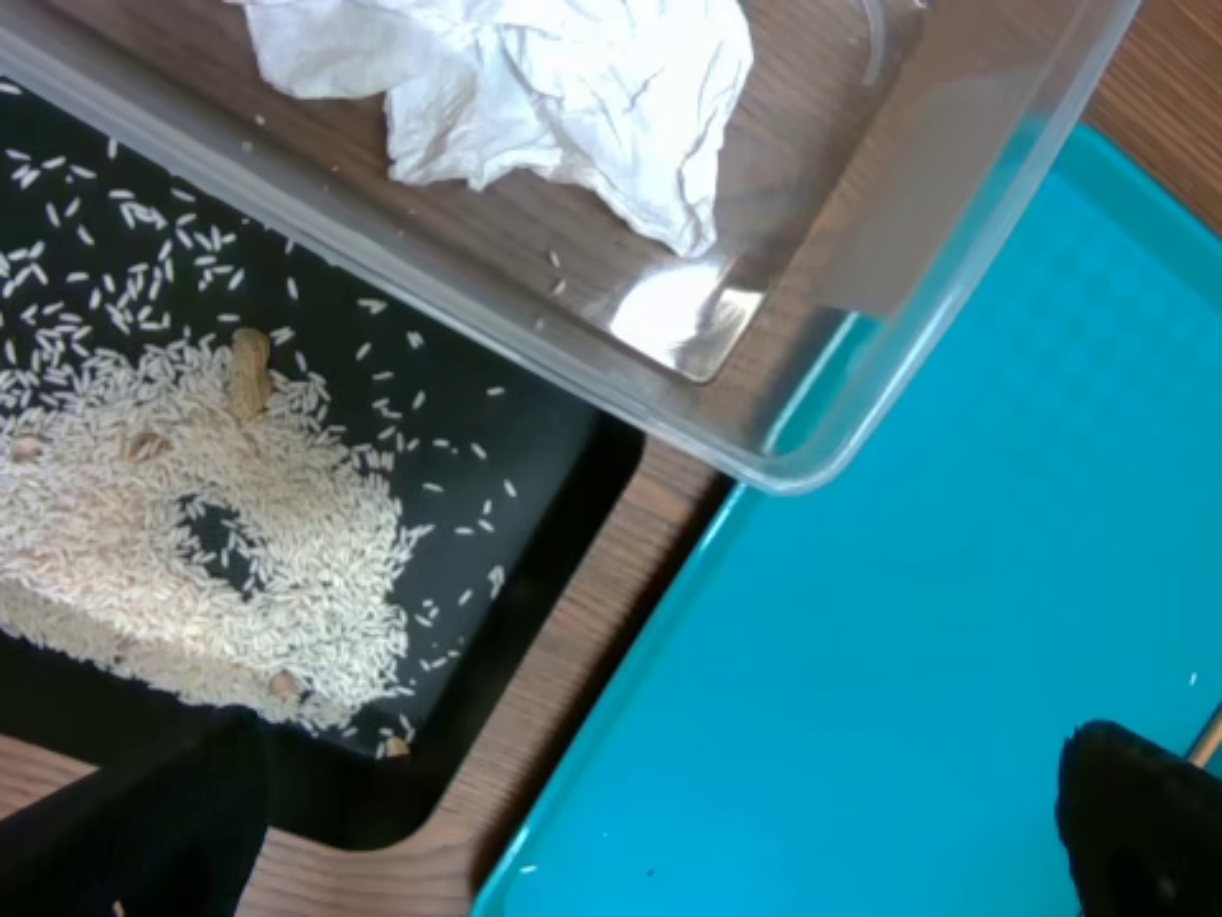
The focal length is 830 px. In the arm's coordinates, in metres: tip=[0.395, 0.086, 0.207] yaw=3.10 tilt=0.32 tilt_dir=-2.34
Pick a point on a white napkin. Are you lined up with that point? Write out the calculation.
White napkin: pixel (579, 90)
Going straight down, the gripper lands at: (538, 431)
Error right in the picture ≈ 0.014 m
Error up in the picture ≈ 0.113 m
Picture right, in the arm's axes = (cos(yaw), sin(yaw)) = (cos(3.10), sin(3.10)) = (-0.999, 0.042)
Picture up, in the arm's axes = (-sin(yaw), cos(yaw)) = (-0.042, -0.999)
Move = error right × picture right + error up × picture up = 0.014 × (-0.999, 0.042) + 0.113 × (-0.042, -0.999) = (-0.019, -0.112) m
Target = tip + move = (0.395, 0.086) + (-0.019, -0.112) = (0.376, -0.026) m
Length of the move = √((-0.019)² + (-0.112)²) = 0.114 m
Lined up (within 0.02 m)? 0.114 ≥ 0.02, so no
